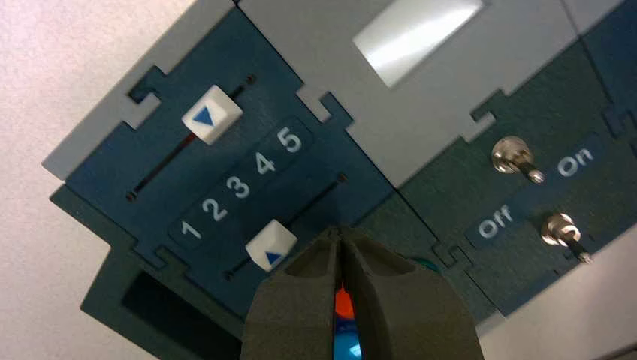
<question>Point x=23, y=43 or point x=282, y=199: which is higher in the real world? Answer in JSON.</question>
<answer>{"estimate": "point x=282, y=199"}</answer>
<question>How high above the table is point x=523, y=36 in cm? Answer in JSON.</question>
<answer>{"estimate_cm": 8.7}</answer>
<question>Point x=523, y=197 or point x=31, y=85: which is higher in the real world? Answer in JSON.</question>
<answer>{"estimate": "point x=523, y=197"}</answer>
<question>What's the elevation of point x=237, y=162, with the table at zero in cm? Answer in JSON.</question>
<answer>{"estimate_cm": 8.8}</answer>
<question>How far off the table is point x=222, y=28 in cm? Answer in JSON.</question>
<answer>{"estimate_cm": 8.7}</answer>
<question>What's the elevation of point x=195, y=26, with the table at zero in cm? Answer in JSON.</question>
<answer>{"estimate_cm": 8.7}</answer>
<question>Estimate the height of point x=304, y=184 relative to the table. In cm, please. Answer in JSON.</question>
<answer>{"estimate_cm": 8.7}</answer>
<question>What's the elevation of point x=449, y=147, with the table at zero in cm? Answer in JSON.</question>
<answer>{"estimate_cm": 8.7}</answer>
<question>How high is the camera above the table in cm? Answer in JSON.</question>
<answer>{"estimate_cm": 22.2}</answer>
